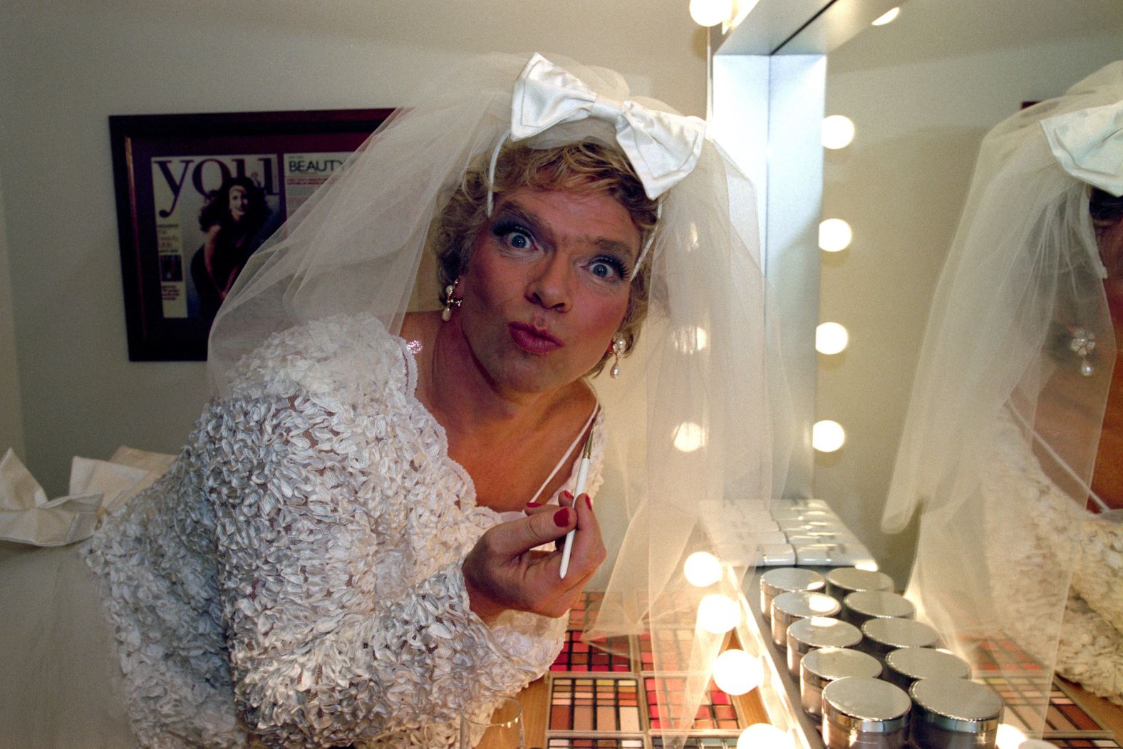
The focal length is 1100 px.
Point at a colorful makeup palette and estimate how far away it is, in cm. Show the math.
Pixel: (596, 704)
Edges: (551, 703), (643, 705)
Size in the image = sqrt((643 - 551)^2 + (705 - 703)^2) = 92 px
Actual size ≈ 9.4 cm
Distance from the camera = focal length * actual size / size in the image = 1100 * 9.4 / 92 = 112.4 cm
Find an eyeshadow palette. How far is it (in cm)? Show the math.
Pixel: (707, 710)
Edges: (643, 693), (739, 717)
Size in the image = sqrt((739 - 643)^2 + (717 - 693)^2) = 99 px
Actual size ≈ 9.8 cm
Distance from the camera = focal length * actual size / size in the image = 1100 * 9.8 / 99 = 108.9 cm
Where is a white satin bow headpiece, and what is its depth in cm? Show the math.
Pixel: (629, 119)
Edges: (512, 95), (696, 162)
Size in the image = sqrt((696 - 512)^2 + (162 - 95)^2) = 196 px
Actual size ≈ 17.5 cm
Distance from the camera = focal length * actual size / size in the image = 1100 * 17.5 / 196 = 98.2 cm
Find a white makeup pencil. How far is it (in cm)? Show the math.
Pixel: (575, 494)
Edges: (561, 577), (591, 432)
Size in the image = sqrt((591 - 561)^2 + (577 - 432)^2) = 148 px
Actual size ≈ 12.6 cm
Distance from the camera = focal length * actual size / size in the image = 1100 * 12.6 / 148 = 93.6 cm
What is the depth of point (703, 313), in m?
1.01
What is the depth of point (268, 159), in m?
1.45
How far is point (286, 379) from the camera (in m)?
0.92
